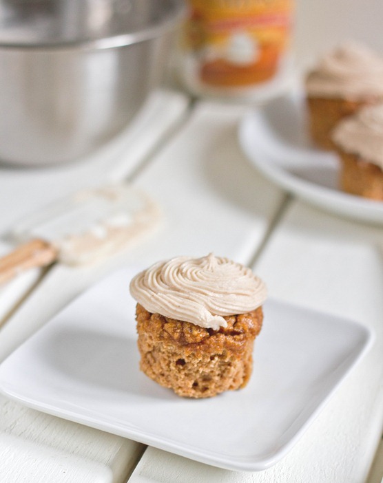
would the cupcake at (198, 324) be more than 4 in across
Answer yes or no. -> No
